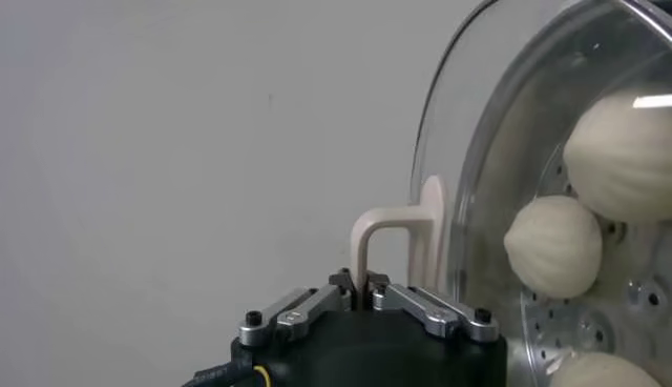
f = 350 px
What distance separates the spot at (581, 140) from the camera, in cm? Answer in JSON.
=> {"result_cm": 19.5}
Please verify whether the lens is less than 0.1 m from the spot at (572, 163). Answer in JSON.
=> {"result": false}
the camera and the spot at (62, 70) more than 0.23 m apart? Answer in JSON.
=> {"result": true}
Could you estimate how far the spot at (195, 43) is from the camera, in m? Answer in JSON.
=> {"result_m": 0.515}
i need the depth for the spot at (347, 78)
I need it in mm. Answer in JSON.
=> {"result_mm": 512}
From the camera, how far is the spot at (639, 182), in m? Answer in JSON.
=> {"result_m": 0.171}
